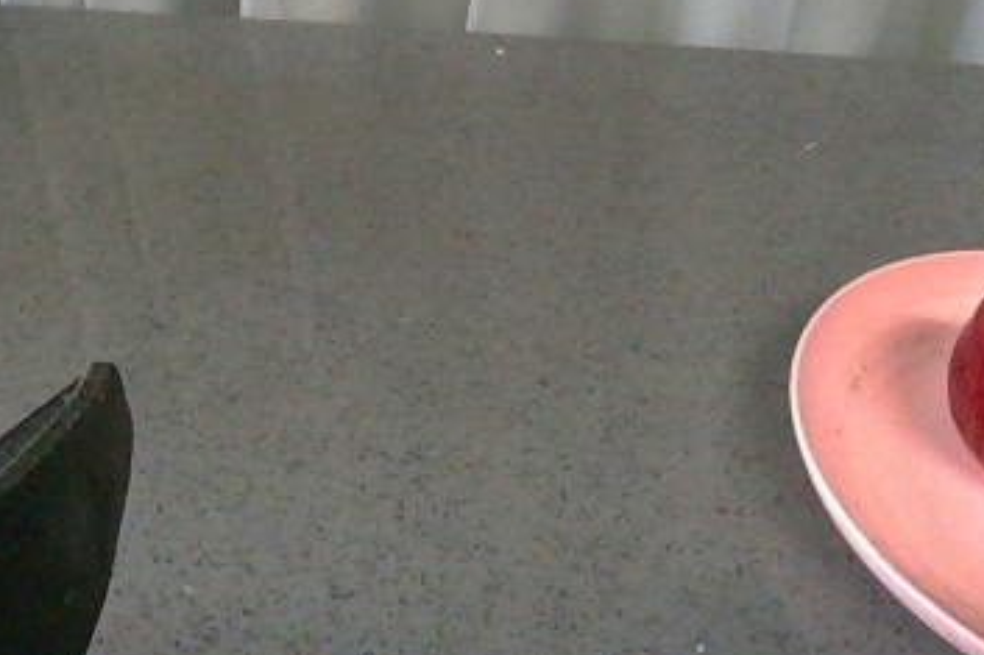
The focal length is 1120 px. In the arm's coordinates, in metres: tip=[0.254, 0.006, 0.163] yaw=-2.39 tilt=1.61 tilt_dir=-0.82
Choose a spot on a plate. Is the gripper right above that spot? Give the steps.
Plate: at (946, 536)
Spot straight below the gripper: below the picture
Offset right in the picture ≈ 0.164 m
Offset up in the picture ≈ 0.199 m
Picture right, in the arm's axes = (cos(yaw), sin(yaw)) = (cos(-2.39), sin(-2.39)) = (-0.731, -0.683)
Picture up, in the arm's axes = (-sin(yaw), cos(yaw)) = (0.683, -0.731)
Move = offset right × picture right + offset up × picture up = 0.164 × (-0.731, -0.683) + 0.199 × (0.683, -0.731) = (0.016, -0.257) m
Goal = tip + move = (0.254, 0.006) + (0.016, -0.257) = (0.270, -0.251) m
Length of the move = √(0.016² + (-0.257)²) = 0.257 m
Lined up (within 0.02 m)? 0.257 ≥ 0.02, so no
